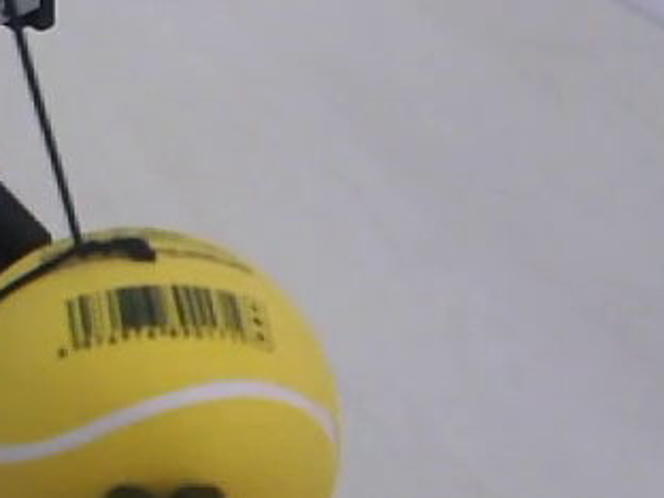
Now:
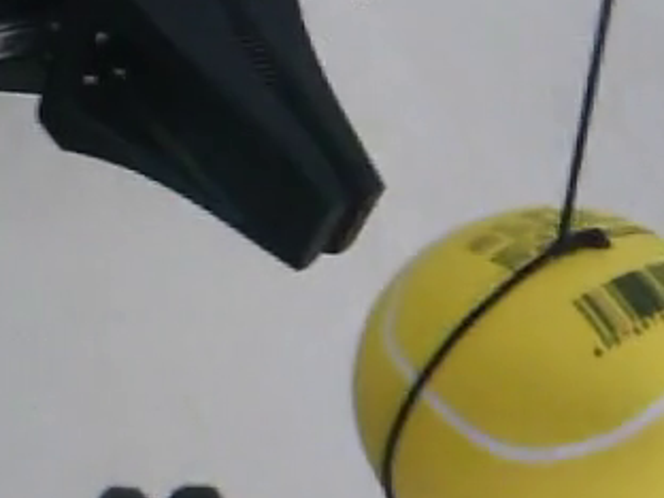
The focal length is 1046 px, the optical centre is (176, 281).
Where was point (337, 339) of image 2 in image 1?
hidden
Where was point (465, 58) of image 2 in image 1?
[187, 119]
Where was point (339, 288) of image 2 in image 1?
hidden
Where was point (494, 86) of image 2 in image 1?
[218, 140]
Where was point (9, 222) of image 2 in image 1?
out of view
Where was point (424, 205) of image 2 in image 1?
hidden
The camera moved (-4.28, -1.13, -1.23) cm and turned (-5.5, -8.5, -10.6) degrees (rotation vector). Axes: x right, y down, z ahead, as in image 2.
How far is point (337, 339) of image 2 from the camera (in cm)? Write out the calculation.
Match in image 1: hidden, so can't triangulate
Estimated depth: about 41.8 cm
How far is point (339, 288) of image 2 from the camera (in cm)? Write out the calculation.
Match in image 1: hidden, so can't triangulate
Estimated depth: about 43.7 cm
